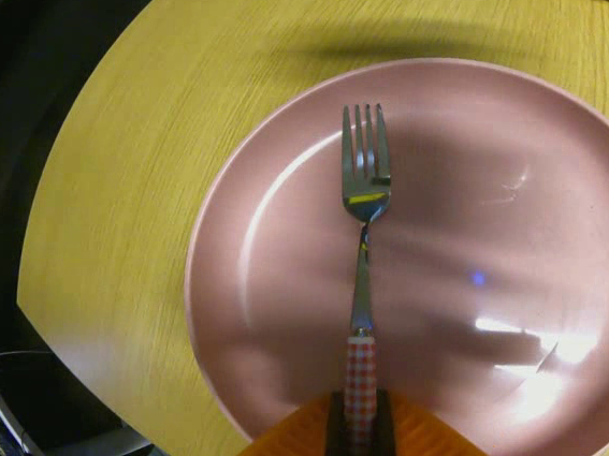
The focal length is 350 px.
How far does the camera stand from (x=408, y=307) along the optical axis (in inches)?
5.45

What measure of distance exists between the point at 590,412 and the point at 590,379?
18 mm

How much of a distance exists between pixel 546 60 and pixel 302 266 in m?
0.181

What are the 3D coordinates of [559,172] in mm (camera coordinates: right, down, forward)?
(106, -31, 120)

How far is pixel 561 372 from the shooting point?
0.106 metres

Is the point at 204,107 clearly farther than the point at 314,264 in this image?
Yes

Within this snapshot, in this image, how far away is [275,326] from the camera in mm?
156

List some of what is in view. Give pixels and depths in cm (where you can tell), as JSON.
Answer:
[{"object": "round wooden table", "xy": [163, 78], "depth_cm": 24.3}, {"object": "pink plate", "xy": [270, 314], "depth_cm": 15.8}, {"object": "fork", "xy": [362, 294]}]

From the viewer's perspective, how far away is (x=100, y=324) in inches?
8.62

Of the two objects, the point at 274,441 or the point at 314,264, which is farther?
the point at 314,264

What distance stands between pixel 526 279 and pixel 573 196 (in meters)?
0.047

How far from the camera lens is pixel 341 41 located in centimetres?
18.6

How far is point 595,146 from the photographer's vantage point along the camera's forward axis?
0.106m

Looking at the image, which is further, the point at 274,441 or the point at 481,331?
the point at 481,331

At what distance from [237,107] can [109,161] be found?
0.407ft

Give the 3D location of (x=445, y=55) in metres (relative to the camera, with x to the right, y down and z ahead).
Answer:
(0.070, -0.111, 0.159)

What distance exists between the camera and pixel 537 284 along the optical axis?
0.119m

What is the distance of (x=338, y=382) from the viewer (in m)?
0.142
